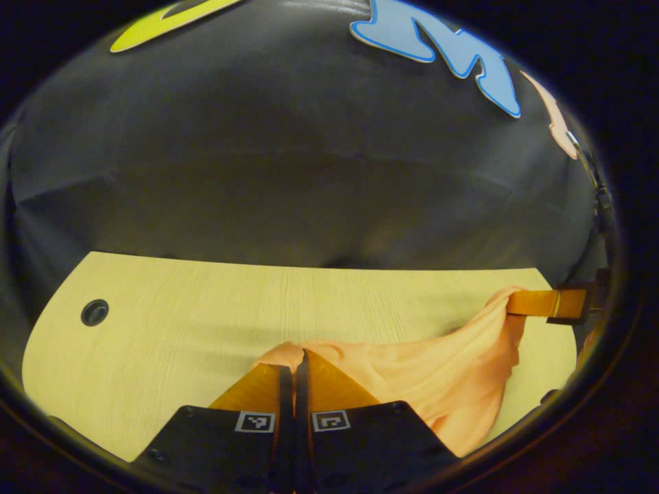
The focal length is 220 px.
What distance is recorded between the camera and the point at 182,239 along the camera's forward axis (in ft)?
0.87

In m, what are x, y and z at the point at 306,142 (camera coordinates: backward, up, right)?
(-0.220, 0.133, -0.021)

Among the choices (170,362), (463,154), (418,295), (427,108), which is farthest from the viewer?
(418,295)

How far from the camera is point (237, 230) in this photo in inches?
10.83

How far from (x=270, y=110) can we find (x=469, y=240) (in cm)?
38.7

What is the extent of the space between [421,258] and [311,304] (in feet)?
0.68

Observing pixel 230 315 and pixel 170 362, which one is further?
pixel 230 315

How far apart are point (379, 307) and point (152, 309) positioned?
1.003ft

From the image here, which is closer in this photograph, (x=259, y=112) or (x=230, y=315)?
(x=259, y=112)

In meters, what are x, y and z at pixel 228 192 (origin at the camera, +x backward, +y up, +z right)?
(-0.239, 0.077, -0.121)

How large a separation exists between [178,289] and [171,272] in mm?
43

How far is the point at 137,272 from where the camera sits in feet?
0.80

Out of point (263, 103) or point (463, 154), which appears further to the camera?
point (463, 154)

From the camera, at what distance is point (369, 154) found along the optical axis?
0.24 meters

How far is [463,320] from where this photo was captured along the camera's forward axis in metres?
0.28

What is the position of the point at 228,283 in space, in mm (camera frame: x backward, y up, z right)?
(-276, -57, -137)

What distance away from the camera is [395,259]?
0.35 metres

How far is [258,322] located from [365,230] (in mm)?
197

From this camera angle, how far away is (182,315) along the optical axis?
0.21m

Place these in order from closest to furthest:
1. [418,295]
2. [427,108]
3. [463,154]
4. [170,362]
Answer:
[170,362] → [427,108] → [463,154] → [418,295]

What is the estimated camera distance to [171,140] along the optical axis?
0.18 metres

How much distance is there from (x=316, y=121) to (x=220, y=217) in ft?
0.60

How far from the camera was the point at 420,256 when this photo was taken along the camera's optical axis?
35.4 cm
